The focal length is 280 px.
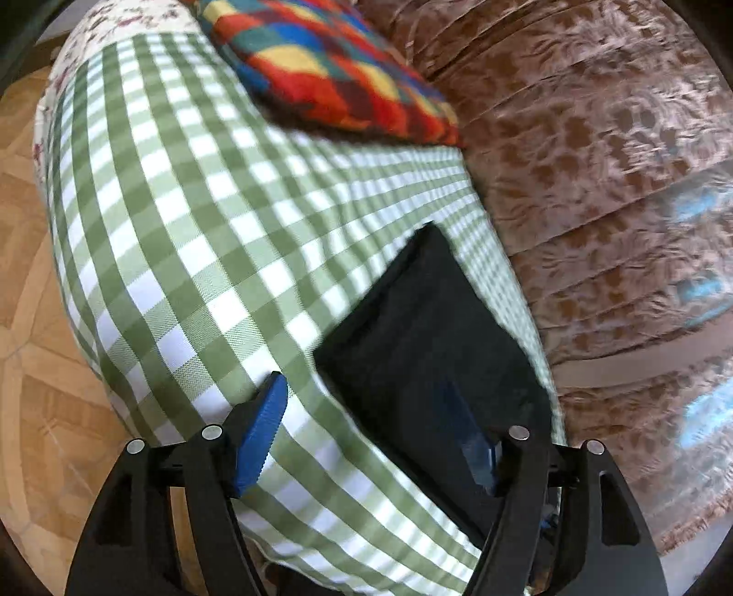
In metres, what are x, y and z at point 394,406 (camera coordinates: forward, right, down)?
(0.159, 0.016, 0.059)

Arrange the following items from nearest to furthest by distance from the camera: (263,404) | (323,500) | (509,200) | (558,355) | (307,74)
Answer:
(263,404)
(323,500)
(307,74)
(509,200)
(558,355)

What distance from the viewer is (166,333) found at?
89mm

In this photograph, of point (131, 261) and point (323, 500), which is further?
point (323, 500)

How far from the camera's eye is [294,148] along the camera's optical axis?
0.17 metres

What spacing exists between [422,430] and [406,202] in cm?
21.6

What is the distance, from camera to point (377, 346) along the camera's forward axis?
0.17 m

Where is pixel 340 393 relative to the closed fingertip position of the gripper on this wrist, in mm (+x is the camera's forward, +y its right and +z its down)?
(11, -14, 10)

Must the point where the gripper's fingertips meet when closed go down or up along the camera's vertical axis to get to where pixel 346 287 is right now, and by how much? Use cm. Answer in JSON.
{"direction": "up", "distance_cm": 4.6}

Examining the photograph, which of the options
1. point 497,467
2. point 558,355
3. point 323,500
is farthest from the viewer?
point 558,355

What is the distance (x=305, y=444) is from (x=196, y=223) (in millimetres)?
113

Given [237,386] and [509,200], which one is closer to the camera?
[237,386]

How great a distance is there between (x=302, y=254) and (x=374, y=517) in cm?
15.5

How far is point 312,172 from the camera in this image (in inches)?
6.77

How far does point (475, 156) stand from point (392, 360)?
48.2 cm

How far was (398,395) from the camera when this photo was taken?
0.16m

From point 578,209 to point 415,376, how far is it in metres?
0.45

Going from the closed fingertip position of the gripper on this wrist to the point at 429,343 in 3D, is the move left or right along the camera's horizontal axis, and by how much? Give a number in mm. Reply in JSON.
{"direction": "right", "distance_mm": 45}

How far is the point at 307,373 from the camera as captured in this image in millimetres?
130

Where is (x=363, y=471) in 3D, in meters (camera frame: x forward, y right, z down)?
(0.135, -0.002, 0.090)

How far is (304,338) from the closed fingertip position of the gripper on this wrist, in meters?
0.04

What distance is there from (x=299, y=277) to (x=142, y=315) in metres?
0.08

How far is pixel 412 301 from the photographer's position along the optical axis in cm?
20.4

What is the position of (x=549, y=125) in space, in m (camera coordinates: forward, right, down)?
(0.332, 0.310, -0.309)

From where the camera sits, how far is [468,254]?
14.32 inches

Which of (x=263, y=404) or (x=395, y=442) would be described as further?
(x=395, y=442)

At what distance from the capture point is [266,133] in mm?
151
